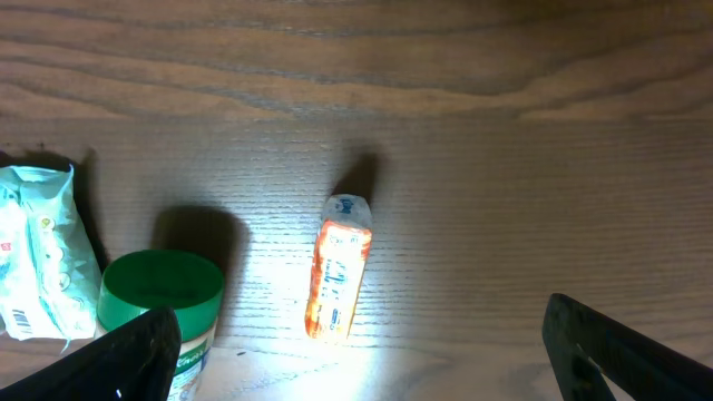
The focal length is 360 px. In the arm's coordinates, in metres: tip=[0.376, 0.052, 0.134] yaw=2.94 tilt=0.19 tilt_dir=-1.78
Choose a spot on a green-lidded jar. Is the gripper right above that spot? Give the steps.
Green-lidded jar: pixel (152, 279)
Where the gripper would land: (353, 222)
Error right in the image ≈ -0.117 m
Error up in the image ≈ -0.038 m
Image right, in the arm's axes = (cos(yaw), sin(yaw)) = (cos(2.94), sin(2.94)) = (-0.980, 0.200)
Image up, in the arm's axes = (-sin(yaw), cos(yaw)) = (-0.200, -0.980)
Move = error right × image right + error up × image up = -0.117 × (-0.980, 0.200) + (-0.038) × (-0.200, -0.980) = (0.122, 0.014) m
Target = tip + move = (0.376, 0.052) + (0.122, 0.014) = (0.498, 0.066) m
Distance to move = √(0.122² + 0.014²) = 0.123 m
Lined up (within 0.02 m)? 0.123 ≥ 0.02, so no
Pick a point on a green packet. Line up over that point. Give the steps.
Green packet: pixel (50, 276)
Where the gripper would land: (353, 222)
Error right in the image ≈ -0.186 m
Error up in the image ≈ -0.043 m
Image right, in the arm's axes = (cos(yaw), sin(yaw)) = (cos(2.94), sin(2.94)) = (-0.980, 0.200)
Image up, in the arm's axes = (-sin(yaw), cos(yaw)) = (-0.200, -0.980)
Move = error right × image right + error up × image up = -0.186 × (-0.980, 0.200) + (-0.043) × (-0.200, -0.980) = (0.191, 0.005) m
Target = tip + move = (0.376, 0.052) + (0.191, 0.005) = (0.567, 0.057) m
Distance to move = √(0.191² + 0.005²) = 0.191 m
Lined up before the move (within 0.02 m)? 0.191 ≥ 0.02, so no
